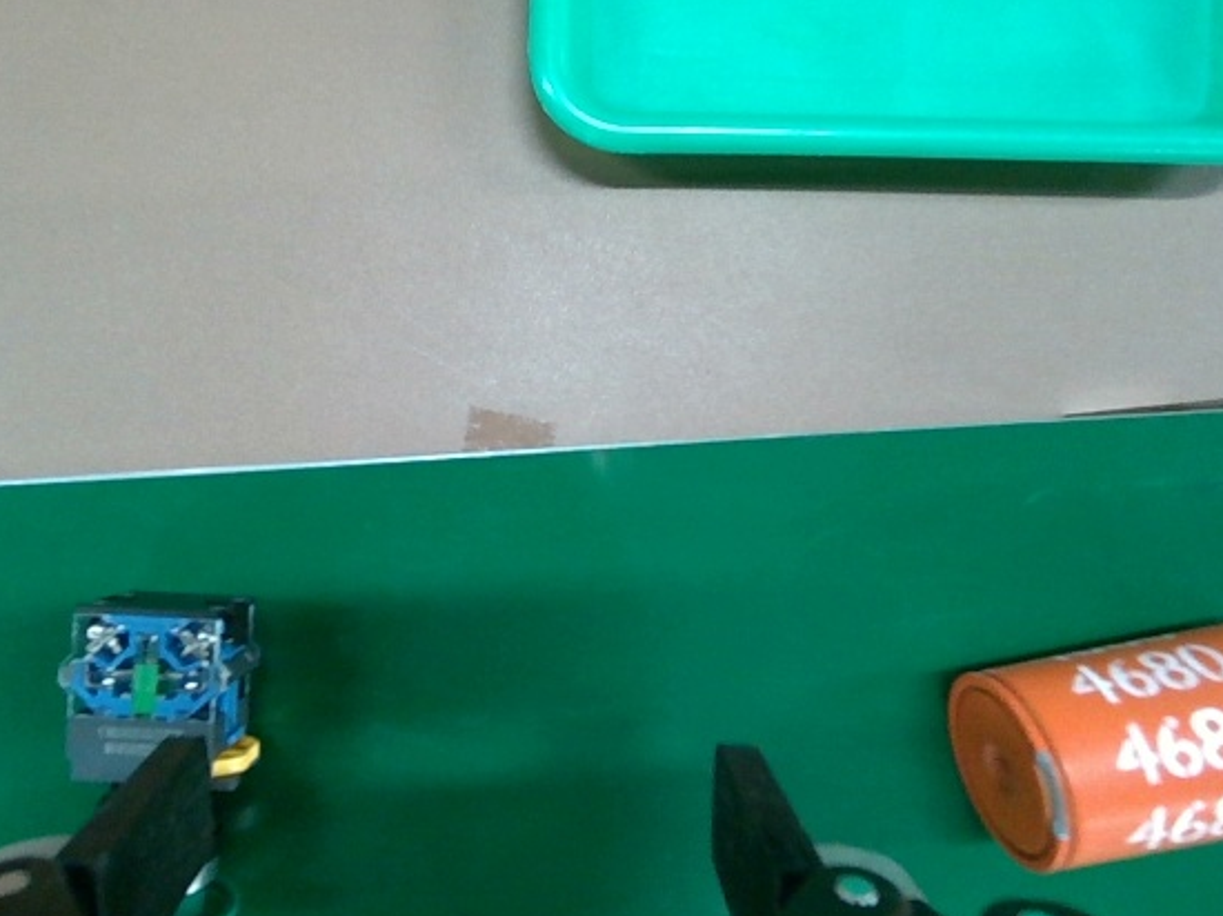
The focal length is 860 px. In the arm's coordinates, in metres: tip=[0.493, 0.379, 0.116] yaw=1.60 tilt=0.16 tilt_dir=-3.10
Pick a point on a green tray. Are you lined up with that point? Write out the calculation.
Green tray: pixel (899, 36)
Going straight down, the gripper lands at: (481, 699)
Gap right in the picture ≈ 0.141 m
Gap up in the picture ≈ 0.205 m
Picture right, in the arm's axes = (cos(yaw), sin(yaw)) = (cos(1.60), sin(1.60)) = (-0.029, 1.000)
Picture up, in the arm's axes = (-sin(yaw), cos(yaw)) = (-1.000, -0.029)
Move = gap right * picture right + gap up * picture up = 0.141 * (-0.029, 1.000) + 0.205 * (-1.000, -0.029) = (-0.209, 0.135) m
New position = tip + move = (0.493, 0.379) + (-0.209, 0.135) = (0.284, 0.514) m
Length of the move = sqrt((-0.209)^2 + 0.135^2) = 0.249 m
Lined up (within 0.02 m)? 0.249 >= 0.02, so no
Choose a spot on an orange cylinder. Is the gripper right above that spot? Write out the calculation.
Orange cylinder: pixel (1090, 750)
Going straight down, the gripper lands at: (481, 699)
Gap right in the picture ≈ 0.135 m
Gap up in the picture ≈ -0.007 m
Picture right, in the arm's axes = (cos(yaw), sin(yaw)) = (cos(1.60), sin(1.60)) = (-0.029, 1.000)
Picture up, in the arm's axes = (-sin(yaw), cos(yaw)) = (-1.000, -0.029)
Move = gap right * picture right + gap up * picture up = 0.135 * (-0.029, 1.000) + (-0.007) * (-1.000, -0.029) = (0.003, 0.135) m
New position = tip + move = (0.493, 0.379) + (0.003, 0.135) = (0.496, 0.514) m
Length of the move = sqrt(0.003^2 + 0.135^2) = 0.135 m
Lined up (within 0.02 m)? 0.135 >= 0.02, so no
